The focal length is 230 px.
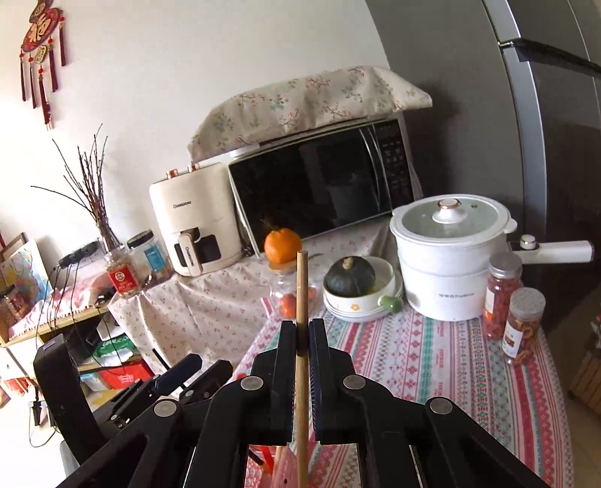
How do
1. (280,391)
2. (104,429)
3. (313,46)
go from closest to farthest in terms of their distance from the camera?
(280,391) → (104,429) → (313,46)

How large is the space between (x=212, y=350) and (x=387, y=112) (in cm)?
85.4

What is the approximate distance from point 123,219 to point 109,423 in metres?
1.004

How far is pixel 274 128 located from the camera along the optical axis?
23.35 inches

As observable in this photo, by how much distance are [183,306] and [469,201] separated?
2.698 ft

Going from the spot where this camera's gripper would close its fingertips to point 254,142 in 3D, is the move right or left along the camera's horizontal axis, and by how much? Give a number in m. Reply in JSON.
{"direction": "left", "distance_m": 0.107}

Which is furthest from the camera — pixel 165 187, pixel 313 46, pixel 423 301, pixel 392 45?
pixel 313 46

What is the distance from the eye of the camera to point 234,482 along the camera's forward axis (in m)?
0.042

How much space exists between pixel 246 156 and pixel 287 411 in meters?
0.637

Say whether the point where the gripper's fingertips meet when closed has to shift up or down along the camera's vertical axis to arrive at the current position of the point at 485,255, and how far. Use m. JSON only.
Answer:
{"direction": "up", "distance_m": 0.031}

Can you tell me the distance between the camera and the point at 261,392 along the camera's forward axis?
0.073 metres

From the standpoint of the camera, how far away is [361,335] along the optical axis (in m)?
0.530

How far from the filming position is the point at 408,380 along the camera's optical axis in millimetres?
397

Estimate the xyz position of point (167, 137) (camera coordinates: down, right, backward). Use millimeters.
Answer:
(-423, -493, -870)

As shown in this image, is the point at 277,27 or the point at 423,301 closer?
the point at 423,301

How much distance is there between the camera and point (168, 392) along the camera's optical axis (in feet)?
0.684

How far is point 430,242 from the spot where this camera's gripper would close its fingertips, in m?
0.356

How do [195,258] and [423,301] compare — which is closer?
[423,301]

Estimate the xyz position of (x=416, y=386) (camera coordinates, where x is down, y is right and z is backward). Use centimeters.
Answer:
(21.6, 18.5, -38.0)

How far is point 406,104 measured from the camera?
1.926 ft

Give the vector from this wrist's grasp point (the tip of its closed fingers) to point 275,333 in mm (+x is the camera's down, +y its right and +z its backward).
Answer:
(148, -61, -482)

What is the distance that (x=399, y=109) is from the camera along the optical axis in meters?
0.604

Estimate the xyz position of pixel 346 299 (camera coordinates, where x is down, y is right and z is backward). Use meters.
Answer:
(0.093, 0.089, -0.531)

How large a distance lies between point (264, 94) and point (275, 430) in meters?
0.660

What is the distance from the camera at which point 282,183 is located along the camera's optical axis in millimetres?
671

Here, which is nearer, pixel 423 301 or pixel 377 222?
pixel 423 301

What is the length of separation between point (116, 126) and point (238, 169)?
65.1 centimetres
